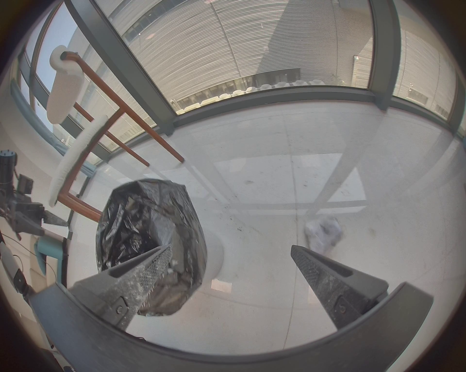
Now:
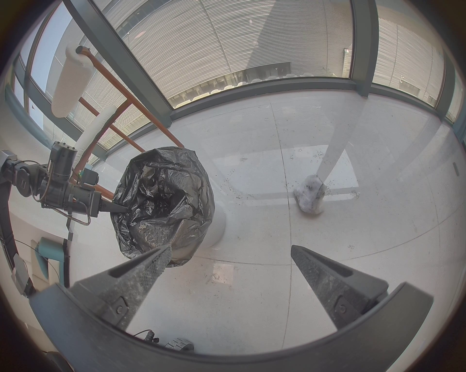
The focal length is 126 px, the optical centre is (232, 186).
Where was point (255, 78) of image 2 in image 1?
[264, 84]
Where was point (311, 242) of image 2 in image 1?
hidden
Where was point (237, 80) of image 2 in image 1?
[246, 84]
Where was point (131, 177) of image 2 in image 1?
[115, 208]
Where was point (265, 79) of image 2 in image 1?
[275, 85]
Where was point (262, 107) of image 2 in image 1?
[274, 119]
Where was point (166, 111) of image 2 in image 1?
[169, 117]
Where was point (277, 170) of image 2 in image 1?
[288, 200]
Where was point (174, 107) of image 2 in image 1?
[178, 113]
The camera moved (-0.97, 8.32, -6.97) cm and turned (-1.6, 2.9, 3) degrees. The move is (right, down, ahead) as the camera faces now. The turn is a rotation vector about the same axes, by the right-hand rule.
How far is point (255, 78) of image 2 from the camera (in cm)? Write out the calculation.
In image 1: (264, 84)
Lens distortion: too large to triangulate
Depth ≈ 61.3 cm
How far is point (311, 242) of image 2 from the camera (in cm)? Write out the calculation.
In image 1: hidden, so can't triangulate
Depth ≈ 31.1 cm
